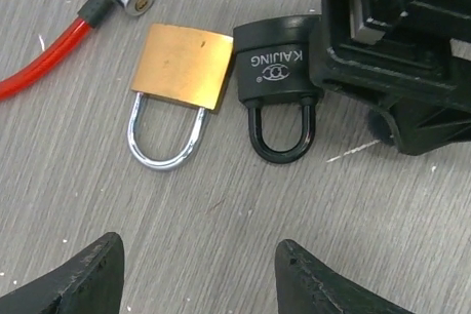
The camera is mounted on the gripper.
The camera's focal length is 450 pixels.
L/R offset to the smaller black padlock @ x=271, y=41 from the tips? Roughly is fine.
4 centimeters right
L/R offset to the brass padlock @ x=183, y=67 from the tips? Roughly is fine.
1 centimeter left
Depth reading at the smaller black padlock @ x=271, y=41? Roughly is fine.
27 centimeters
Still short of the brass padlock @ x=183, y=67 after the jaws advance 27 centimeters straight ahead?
No
